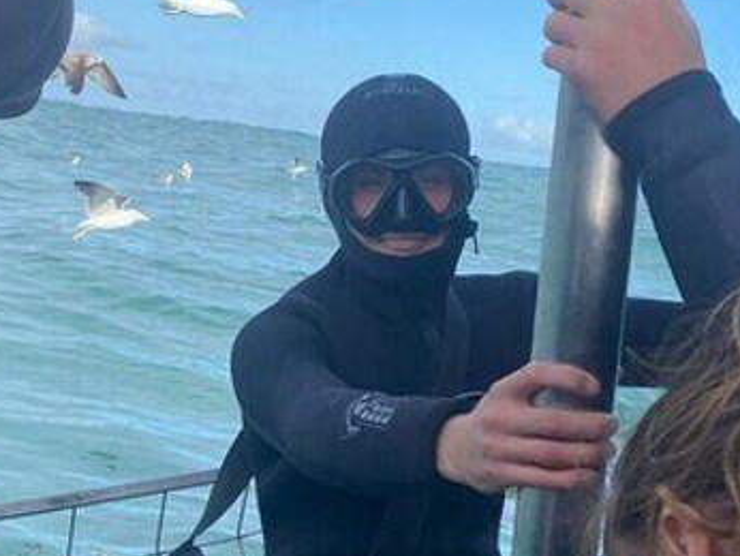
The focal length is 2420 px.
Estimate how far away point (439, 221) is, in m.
2.689
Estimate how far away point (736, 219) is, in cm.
190.6
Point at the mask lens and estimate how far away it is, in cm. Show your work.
Position in the image: (403, 193)
Opposite edges: (328, 199), (475, 187)
Size in the image = √((475 − 328)² + (199 − 187)²) = 147 px
Real size ≈ 16.4 cm
Depth = focal length × real size ÷ size in the image = 2420 × 16.4 ÷ 147 = 270.0 cm
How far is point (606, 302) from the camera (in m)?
1.776
